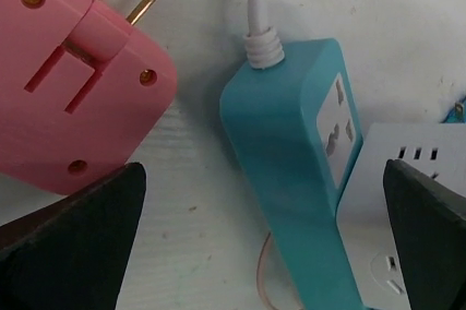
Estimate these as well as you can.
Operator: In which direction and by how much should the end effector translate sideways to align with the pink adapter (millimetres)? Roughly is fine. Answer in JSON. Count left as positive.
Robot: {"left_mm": 58}
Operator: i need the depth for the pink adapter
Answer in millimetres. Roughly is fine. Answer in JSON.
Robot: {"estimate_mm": 116}
